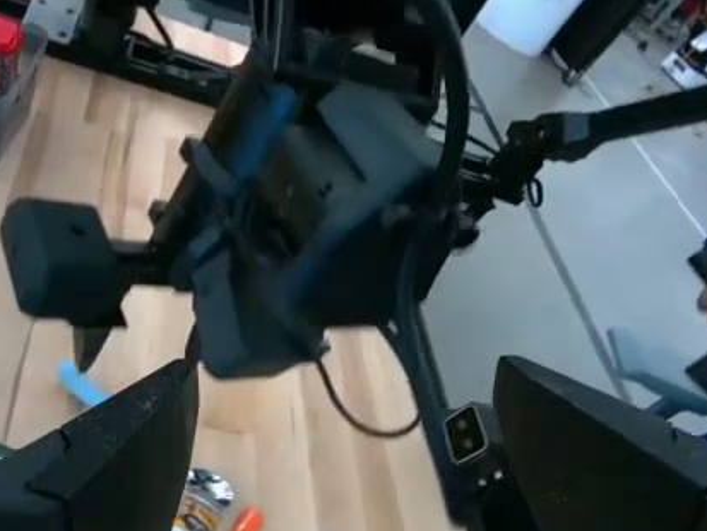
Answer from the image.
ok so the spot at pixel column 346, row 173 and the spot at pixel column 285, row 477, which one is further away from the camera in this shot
the spot at pixel column 285, row 477
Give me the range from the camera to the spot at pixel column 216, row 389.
43.4 cm
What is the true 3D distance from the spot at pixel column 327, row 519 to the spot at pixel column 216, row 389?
13.1 cm
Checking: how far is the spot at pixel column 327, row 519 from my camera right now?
41.1 cm
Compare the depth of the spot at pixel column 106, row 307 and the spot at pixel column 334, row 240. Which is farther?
the spot at pixel column 106, row 307
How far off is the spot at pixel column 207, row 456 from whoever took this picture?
39.5 cm
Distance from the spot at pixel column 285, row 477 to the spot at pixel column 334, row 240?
29.5 cm
